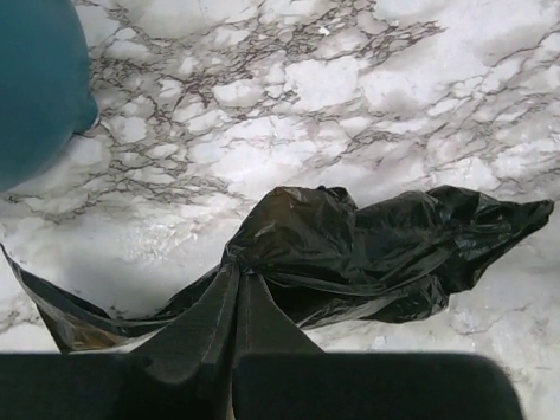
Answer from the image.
[request] Can you measure point (507, 360) to point (91, 64)?
(A) 40.2 cm
(B) 70.9 cm
(C) 22.7 cm
[reply] (A) 40.2 cm
[request] Point (91, 64): more than 74 cm from the lens or not?
(A) No
(B) Yes
[reply] (A) No
[request] Could you estimate how far point (176, 10) is from the camera?
(A) 21.8 cm
(B) 116.5 cm
(C) 66.6 cm
(D) 38.1 cm
[reply] (D) 38.1 cm
[request] What is the distance between the camera and point (165, 126)?
(A) 24.3 cm
(B) 57.9 cm
(C) 37.5 cm
[reply] (C) 37.5 cm
[request] How far would I have to move to get from point (176, 10) to point (378, 328) in a straight line?
(A) 62.7 cm
(B) 30.2 cm
[reply] (B) 30.2 cm
